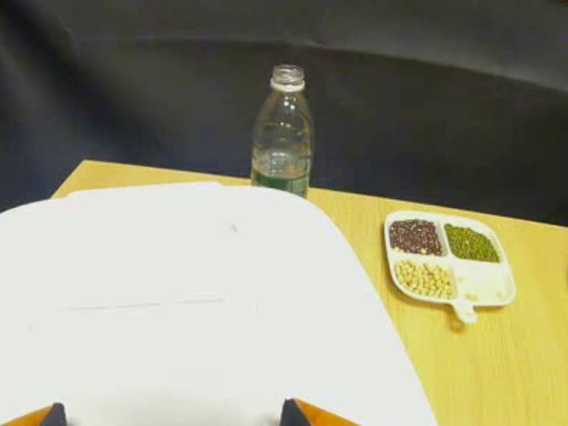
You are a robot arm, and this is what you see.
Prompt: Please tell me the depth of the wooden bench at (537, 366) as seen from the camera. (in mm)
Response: 373 millimetres.

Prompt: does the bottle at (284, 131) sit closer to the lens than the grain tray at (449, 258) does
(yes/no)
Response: Yes.

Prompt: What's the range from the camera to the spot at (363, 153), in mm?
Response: 672 millimetres.

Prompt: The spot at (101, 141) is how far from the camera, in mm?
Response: 648 millimetres.

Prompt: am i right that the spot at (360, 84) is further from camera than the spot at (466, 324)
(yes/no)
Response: Yes.

